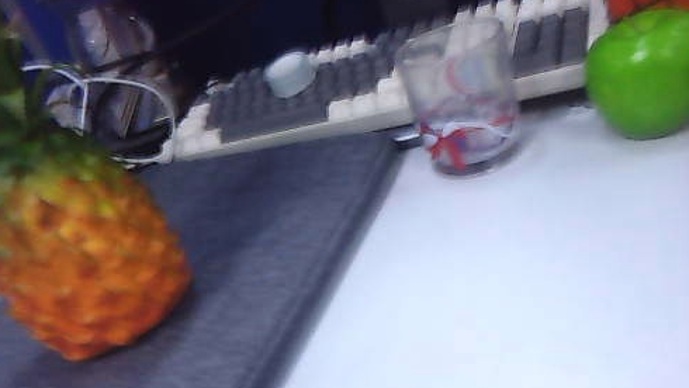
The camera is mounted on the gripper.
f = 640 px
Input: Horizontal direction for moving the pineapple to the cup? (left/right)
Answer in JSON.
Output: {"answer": "right"}
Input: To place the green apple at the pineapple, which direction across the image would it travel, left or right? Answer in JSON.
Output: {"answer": "left"}
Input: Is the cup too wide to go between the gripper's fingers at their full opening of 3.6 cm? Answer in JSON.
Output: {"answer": true}
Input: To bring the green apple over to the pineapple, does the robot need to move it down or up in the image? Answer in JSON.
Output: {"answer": "down"}
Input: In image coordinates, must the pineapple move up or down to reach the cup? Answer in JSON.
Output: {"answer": "up"}
